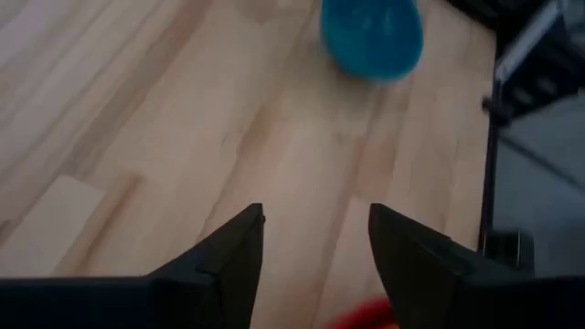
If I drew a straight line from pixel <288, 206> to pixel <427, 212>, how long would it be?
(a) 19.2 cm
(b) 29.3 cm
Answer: a
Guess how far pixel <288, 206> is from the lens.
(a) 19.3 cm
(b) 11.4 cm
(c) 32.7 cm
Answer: c
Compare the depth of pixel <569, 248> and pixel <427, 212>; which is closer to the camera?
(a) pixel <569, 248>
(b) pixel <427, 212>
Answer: b
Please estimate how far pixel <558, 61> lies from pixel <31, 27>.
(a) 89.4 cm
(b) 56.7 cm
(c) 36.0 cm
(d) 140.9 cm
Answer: a
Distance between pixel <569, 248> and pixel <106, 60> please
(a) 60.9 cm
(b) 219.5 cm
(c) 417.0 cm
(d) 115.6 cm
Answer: b
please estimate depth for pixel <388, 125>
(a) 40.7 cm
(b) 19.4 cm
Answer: a
